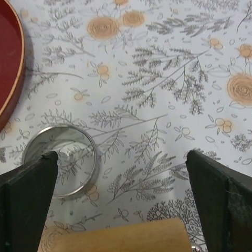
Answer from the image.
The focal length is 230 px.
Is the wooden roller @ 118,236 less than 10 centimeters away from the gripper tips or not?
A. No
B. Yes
B. Yes
